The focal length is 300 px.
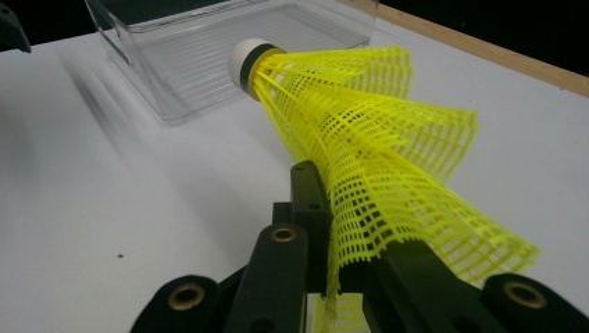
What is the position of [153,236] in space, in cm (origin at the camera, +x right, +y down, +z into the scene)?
(-8.1, 4.0, 17.3)

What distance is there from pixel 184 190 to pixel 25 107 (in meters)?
0.18

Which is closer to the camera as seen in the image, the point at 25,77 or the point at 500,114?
the point at 500,114

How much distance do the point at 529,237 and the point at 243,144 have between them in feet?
0.64

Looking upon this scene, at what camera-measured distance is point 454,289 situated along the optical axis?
5.5 centimetres

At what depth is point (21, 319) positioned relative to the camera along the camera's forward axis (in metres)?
0.14

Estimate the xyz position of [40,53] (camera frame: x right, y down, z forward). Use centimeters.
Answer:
(-26.5, -12.0, 31.5)

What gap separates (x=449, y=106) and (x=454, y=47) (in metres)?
0.12

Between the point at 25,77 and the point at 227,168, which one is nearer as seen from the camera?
the point at 227,168

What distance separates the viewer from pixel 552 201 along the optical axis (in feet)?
0.65

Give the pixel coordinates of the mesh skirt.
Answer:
(388, 172)

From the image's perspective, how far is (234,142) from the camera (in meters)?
0.23

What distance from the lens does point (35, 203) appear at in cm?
18.7

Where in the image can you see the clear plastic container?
(209,56)

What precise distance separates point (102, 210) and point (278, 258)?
0.549 ft

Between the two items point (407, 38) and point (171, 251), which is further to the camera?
point (407, 38)

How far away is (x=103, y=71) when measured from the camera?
29.6 centimetres

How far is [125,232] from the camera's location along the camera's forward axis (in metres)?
0.17

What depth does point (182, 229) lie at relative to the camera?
177mm
